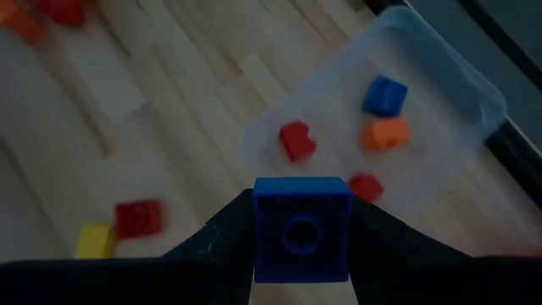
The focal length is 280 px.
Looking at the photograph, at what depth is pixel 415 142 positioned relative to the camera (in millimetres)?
273

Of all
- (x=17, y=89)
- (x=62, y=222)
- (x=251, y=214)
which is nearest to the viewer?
(x=251, y=214)

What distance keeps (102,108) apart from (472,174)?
37.5 cm

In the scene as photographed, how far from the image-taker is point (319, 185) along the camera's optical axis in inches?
3.57

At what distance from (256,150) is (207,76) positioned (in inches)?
3.60

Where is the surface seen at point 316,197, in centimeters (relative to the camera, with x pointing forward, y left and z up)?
(8.5, -1.3, -1.4)

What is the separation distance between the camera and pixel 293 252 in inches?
3.40

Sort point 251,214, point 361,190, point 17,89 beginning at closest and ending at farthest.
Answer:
point 251,214 < point 361,190 < point 17,89

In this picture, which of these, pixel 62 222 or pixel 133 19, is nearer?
pixel 62 222

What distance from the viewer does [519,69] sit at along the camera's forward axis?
288 millimetres

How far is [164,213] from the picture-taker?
0.845 ft

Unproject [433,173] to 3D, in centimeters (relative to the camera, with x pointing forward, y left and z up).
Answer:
(26.9, -15.7, -1.9)

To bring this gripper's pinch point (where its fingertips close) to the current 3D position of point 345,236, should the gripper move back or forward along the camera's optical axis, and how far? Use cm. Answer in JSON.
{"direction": "back", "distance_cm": 1.8}

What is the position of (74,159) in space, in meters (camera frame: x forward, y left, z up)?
(0.264, 0.193, -0.006)

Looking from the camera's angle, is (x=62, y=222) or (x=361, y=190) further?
(x=62, y=222)

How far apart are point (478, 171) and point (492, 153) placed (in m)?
0.024

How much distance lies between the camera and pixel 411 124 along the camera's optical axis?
0.905 ft

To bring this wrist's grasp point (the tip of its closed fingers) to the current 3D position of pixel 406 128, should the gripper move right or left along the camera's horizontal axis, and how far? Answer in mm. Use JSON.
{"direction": "right", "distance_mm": 106}

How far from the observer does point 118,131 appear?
0.270m

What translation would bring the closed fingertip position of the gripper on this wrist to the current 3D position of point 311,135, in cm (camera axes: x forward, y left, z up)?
(16.3, -2.6, 3.7)

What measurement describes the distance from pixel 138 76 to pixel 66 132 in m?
0.088

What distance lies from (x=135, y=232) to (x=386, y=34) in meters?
0.313

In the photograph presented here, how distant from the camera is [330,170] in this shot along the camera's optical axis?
26.7 centimetres

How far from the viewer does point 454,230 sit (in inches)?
10.26

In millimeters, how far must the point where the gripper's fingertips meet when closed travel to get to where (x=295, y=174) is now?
158

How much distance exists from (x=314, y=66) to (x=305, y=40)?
31 millimetres

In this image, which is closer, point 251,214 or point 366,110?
point 251,214
